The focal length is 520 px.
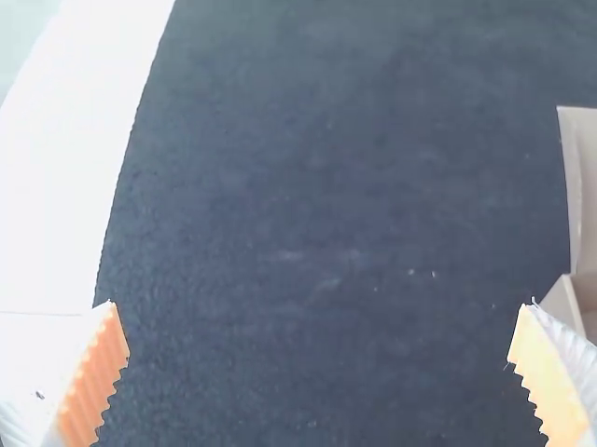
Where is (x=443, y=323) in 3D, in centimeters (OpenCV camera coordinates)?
(10.3, 7.7, 41.9)

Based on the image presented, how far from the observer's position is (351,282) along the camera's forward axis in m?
0.442

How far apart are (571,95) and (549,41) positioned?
126 millimetres

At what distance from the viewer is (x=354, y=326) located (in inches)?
16.52

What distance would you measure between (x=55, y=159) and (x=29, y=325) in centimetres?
21.7

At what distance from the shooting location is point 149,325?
0.421m

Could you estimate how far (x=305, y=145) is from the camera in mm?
527

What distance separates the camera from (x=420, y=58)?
0.610 meters

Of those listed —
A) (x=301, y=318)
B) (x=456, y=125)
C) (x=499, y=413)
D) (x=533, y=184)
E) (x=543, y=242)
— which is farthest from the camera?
(x=456, y=125)

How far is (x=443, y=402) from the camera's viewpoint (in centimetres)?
38.2

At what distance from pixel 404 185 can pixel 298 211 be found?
10.7 cm

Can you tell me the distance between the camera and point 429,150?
522 mm

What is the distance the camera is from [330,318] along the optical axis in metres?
0.424

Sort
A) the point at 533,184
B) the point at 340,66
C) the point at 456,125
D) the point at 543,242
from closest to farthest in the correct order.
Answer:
the point at 543,242 → the point at 533,184 → the point at 456,125 → the point at 340,66

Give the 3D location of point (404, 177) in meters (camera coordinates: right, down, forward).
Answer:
(0.082, -0.055, 0.503)

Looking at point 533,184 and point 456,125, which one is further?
point 456,125

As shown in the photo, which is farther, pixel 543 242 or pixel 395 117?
pixel 395 117

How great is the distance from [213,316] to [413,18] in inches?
19.55

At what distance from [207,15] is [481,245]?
50.7 cm

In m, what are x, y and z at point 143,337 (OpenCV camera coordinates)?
(-0.154, 0.091, 0.414)

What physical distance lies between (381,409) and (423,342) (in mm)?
68

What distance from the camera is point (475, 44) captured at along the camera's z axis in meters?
0.631

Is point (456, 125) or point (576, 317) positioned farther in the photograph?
point (456, 125)
